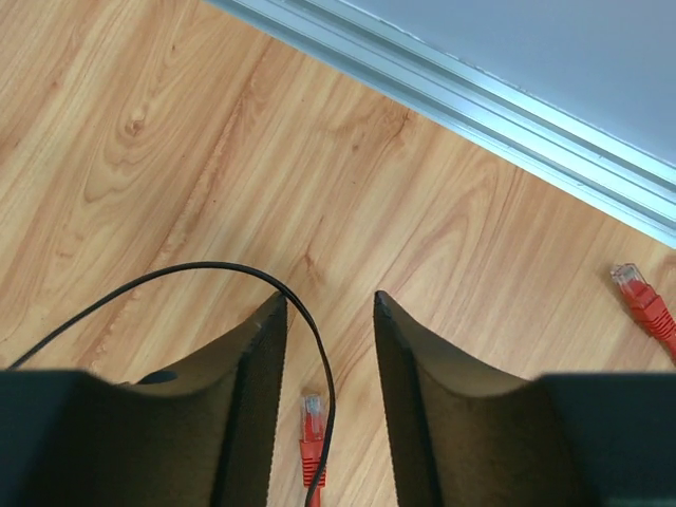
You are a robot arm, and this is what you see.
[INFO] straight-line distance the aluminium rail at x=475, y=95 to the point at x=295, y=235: 0.129 metres
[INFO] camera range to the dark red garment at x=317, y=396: not in frame
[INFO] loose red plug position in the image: x=313, y=423
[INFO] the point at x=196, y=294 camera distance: 0.219 metres
